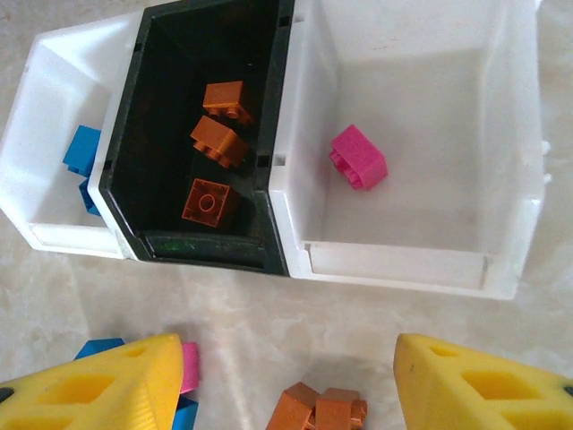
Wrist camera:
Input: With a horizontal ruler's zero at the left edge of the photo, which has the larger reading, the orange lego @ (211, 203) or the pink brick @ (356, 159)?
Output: the pink brick
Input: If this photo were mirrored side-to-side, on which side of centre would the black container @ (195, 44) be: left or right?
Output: right
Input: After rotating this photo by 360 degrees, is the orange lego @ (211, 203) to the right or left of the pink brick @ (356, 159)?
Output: left
